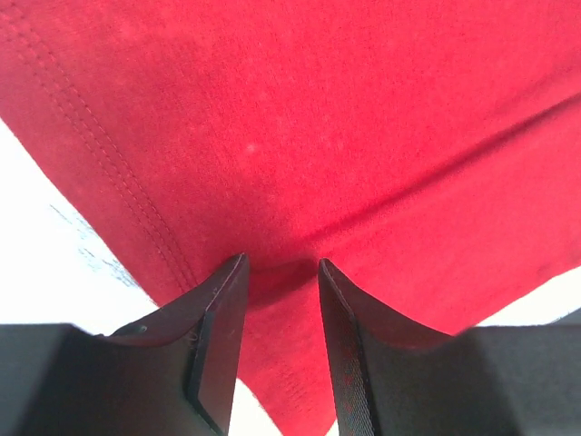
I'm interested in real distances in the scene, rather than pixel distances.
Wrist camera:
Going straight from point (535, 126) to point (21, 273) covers 219 mm.
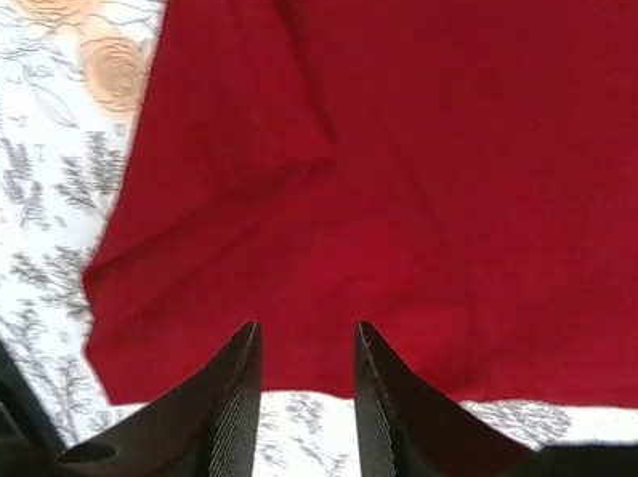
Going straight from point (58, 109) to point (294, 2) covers 100 mm.
